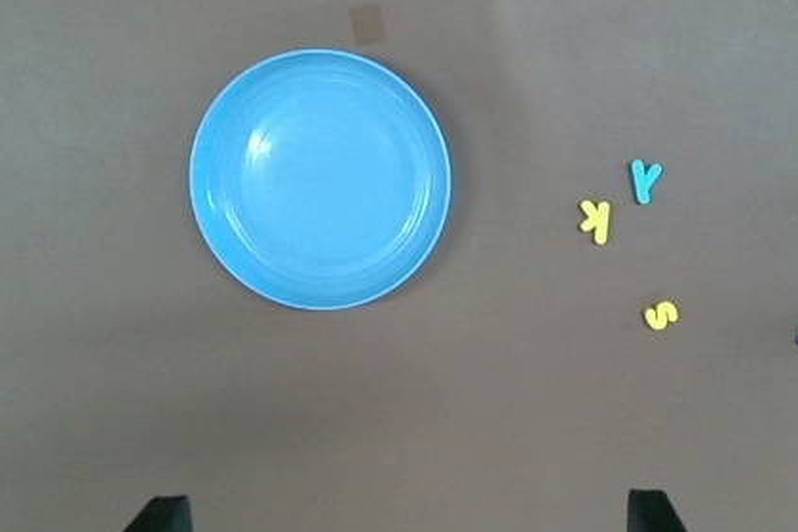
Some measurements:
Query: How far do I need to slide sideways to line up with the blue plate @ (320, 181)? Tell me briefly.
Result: Roughly 0.100 m to the left.
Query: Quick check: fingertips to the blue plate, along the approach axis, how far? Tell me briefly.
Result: 0.419 m in the pointing direction.
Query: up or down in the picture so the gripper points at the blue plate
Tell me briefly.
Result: Up in the wrist-cam view.
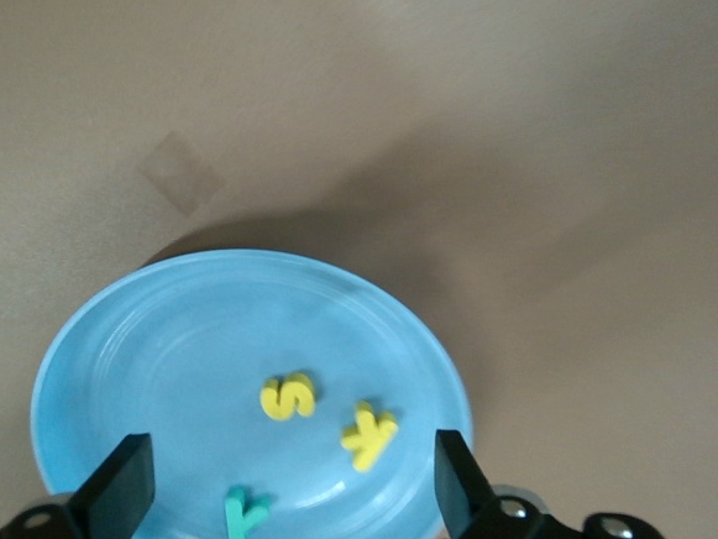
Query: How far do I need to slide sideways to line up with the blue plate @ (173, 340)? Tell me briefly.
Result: Roughly 0.059 m to the left.
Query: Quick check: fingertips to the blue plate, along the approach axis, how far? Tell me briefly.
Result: 0.054 m in the pointing direction.
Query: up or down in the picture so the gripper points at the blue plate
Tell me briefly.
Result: Up in the wrist-cam view.
